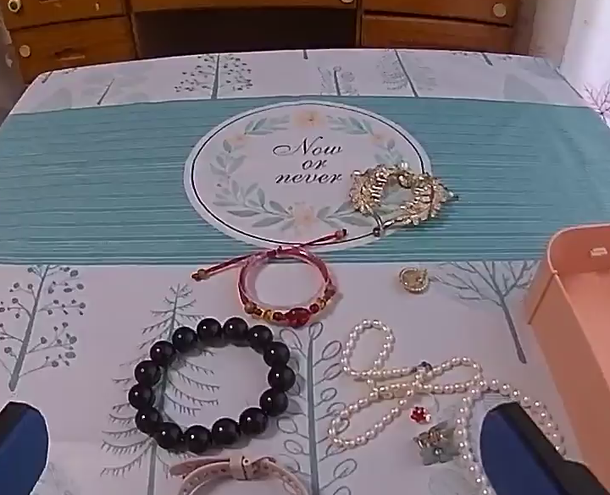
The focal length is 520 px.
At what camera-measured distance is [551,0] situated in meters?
0.799

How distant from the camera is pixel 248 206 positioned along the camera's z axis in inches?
15.65

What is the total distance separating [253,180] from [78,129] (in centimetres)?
21.2

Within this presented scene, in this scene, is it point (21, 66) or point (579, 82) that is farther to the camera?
point (21, 66)

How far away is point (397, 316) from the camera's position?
324 mm

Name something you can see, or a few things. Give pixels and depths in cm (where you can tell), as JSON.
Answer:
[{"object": "red cord bracelet", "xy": [285, 286]}, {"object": "pearl necklace", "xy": [413, 393]}, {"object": "black bead bracelet", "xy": [212, 384]}, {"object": "small gold pendant", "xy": [412, 278], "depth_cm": 34.2}]

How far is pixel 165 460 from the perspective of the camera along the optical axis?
0.254 m

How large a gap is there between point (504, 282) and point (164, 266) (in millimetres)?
237

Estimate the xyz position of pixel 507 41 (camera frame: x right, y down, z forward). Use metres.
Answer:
(0.451, -0.450, 1.016)

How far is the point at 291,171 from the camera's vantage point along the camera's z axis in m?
0.428

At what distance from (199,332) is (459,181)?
24.9cm

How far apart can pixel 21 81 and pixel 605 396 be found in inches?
55.73

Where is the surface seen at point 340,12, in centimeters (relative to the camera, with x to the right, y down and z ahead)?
(8.0, -49.5, 101.5)

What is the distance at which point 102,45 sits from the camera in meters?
1.074

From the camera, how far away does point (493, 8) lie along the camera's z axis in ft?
3.172

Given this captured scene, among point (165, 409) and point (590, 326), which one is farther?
point (590, 326)

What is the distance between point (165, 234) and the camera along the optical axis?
1.232 ft

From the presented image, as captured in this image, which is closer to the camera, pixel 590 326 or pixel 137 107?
pixel 590 326
